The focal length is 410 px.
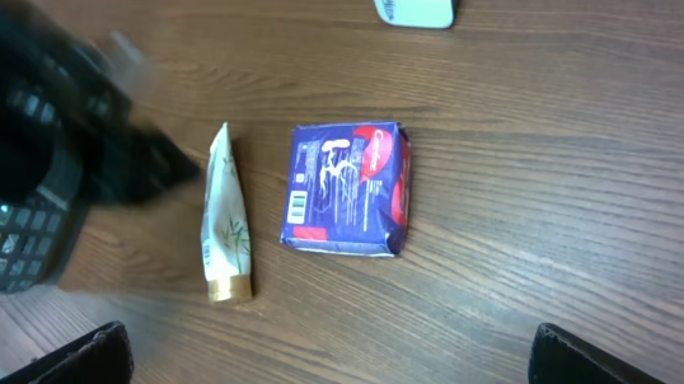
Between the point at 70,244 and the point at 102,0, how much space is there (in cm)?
47.4

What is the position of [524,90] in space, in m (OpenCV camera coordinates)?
(0.182, -0.101, 0.417)

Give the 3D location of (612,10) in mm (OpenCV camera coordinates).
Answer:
(260, -174, 403)

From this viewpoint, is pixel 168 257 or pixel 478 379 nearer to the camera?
pixel 478 379

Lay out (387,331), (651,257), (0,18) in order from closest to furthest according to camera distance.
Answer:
(0,18), (651,257), (387,331)

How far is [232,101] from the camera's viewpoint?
0.571m

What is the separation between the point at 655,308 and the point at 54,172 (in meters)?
0.461

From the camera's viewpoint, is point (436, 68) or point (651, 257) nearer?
point (651, 257)

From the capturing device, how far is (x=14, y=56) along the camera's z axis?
0.213 meters

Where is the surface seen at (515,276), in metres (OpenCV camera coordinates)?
(0.158, 0.077, 0.380)

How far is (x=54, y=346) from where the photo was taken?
0.597m

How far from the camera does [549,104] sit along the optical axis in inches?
15.90

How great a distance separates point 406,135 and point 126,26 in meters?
0.583

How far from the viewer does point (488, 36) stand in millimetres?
446

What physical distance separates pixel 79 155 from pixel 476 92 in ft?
1.208

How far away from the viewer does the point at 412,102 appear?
46.1 centimetres

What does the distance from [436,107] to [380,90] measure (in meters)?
0.071

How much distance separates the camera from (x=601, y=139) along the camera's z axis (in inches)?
14.92

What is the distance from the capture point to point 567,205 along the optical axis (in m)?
0.377

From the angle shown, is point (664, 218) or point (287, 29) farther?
point (287, 29)

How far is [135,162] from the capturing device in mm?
302

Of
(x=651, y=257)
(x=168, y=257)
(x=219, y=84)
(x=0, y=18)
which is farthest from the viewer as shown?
(x=219, y=84)
